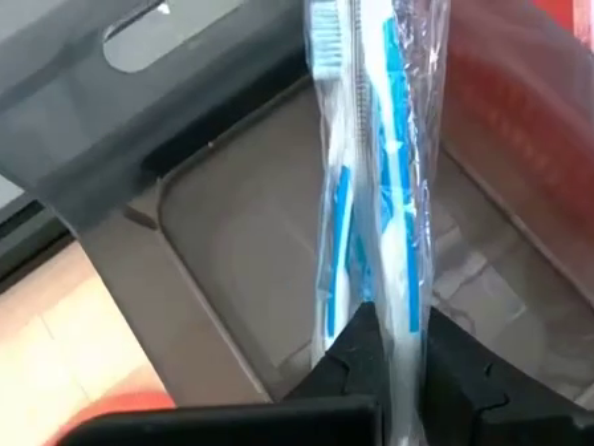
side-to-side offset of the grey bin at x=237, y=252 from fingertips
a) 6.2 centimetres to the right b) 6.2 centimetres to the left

b

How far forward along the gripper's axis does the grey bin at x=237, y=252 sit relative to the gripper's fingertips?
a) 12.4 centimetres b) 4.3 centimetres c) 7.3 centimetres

c

